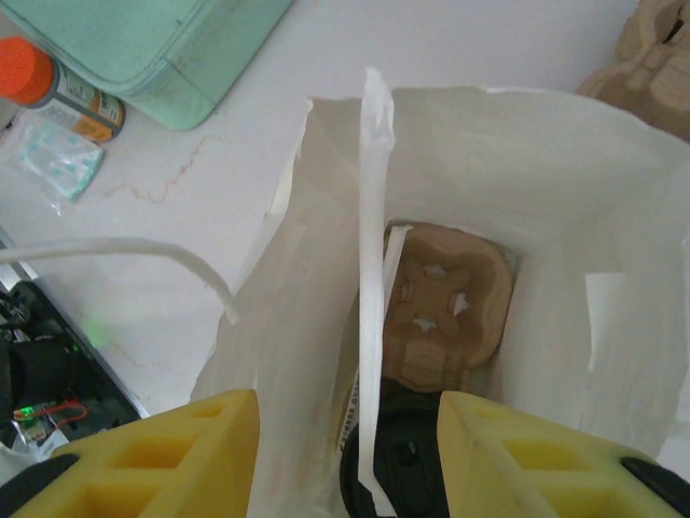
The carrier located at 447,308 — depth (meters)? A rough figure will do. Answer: 0.36 meters
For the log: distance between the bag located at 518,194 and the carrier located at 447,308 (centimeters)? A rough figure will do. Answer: 20 centimeters
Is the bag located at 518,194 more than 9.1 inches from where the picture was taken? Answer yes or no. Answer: no
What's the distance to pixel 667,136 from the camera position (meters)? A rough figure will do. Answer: 0.11 meters
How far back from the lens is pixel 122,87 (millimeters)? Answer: 349 millimeters
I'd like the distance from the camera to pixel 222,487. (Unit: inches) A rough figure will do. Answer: 3 inches
